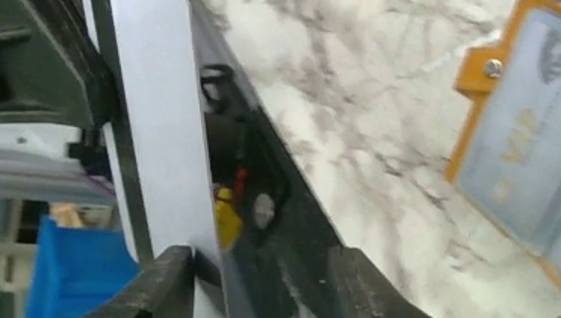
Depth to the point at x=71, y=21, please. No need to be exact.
16 cm
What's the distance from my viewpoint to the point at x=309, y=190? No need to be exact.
49 cm
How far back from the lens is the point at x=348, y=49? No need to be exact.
46 cm
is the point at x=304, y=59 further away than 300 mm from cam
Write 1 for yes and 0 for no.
1
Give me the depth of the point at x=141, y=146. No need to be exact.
15 cm
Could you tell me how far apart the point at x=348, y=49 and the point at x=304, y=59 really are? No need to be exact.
7 cm
